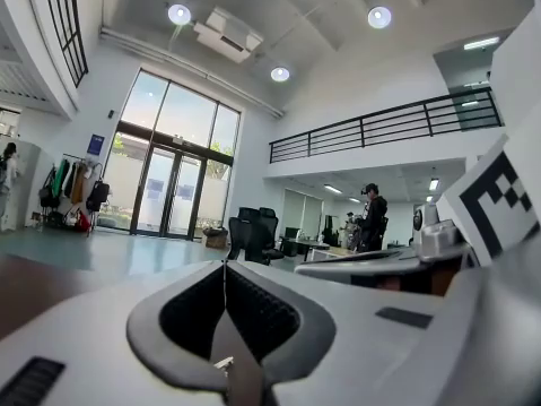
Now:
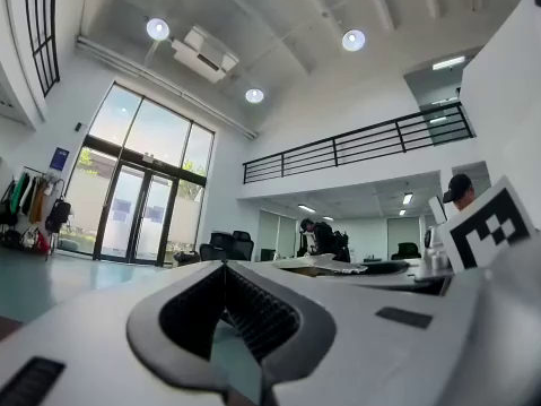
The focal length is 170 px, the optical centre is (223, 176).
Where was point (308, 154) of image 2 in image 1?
[335, 134]
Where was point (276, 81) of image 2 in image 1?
[301, 59]
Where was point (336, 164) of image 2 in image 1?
[362, 145]
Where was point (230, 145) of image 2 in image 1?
[257, 124]
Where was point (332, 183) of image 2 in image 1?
[358, 164]
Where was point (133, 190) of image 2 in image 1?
[165, 170]
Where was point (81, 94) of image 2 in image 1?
[111, 83]
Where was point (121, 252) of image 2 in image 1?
[155, 227]
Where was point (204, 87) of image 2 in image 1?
[229, 68]
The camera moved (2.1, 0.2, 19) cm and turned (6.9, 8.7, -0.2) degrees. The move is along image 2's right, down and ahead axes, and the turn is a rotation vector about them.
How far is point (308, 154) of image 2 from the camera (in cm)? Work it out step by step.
Match in image 1: (335, 134)
Lens distortion: too large to triangulate
Depth by eye ≈ 441.7 cm
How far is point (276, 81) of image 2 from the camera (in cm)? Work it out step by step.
Match in image 1: (301, 59)
Lens distortion: too large to triangulate
Depth by eye ≈ 532.9 cm
